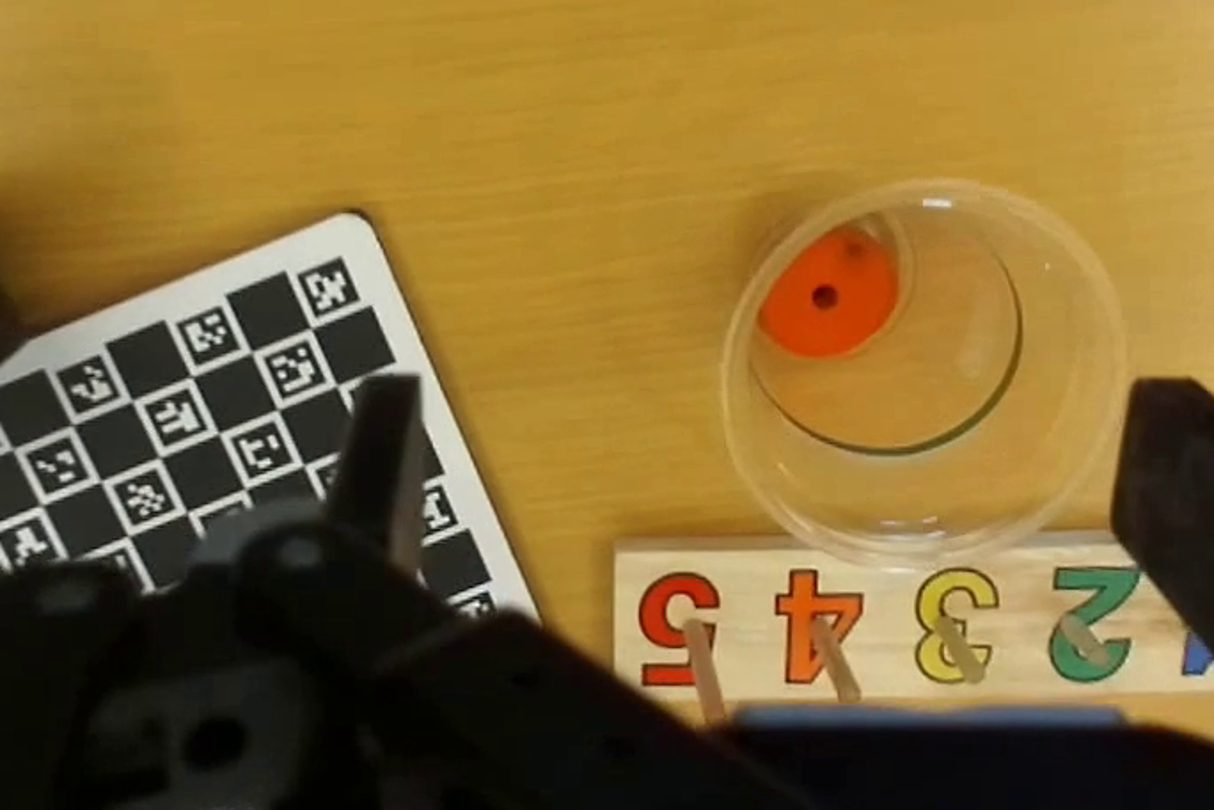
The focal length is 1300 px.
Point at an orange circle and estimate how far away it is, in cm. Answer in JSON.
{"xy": [829, 302], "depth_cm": 39.8}
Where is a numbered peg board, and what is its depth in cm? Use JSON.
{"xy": [758, 587], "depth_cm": 41.8}
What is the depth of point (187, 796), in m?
0.113
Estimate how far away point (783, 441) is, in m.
0.419
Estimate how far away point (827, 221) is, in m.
0.391
